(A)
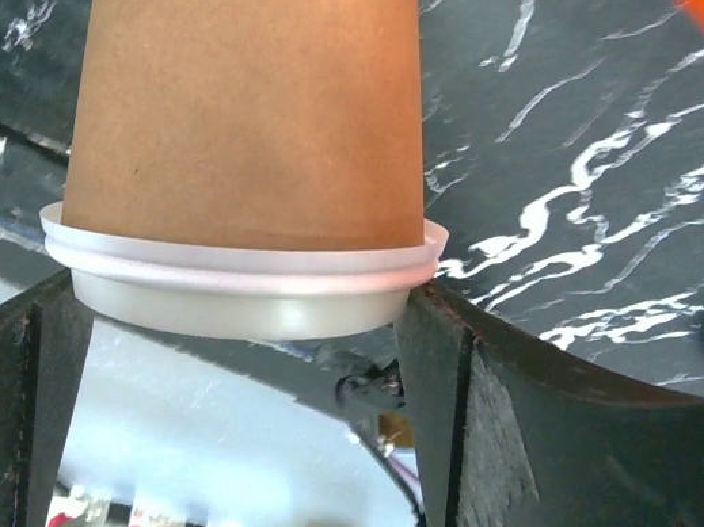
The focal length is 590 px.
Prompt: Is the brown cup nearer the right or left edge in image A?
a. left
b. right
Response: a. left

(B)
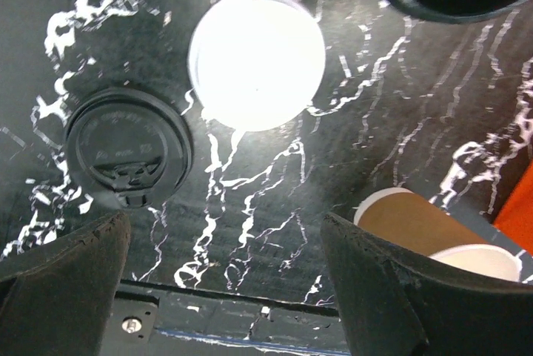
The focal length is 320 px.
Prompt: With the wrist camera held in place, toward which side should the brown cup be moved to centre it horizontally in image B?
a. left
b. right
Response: a. left

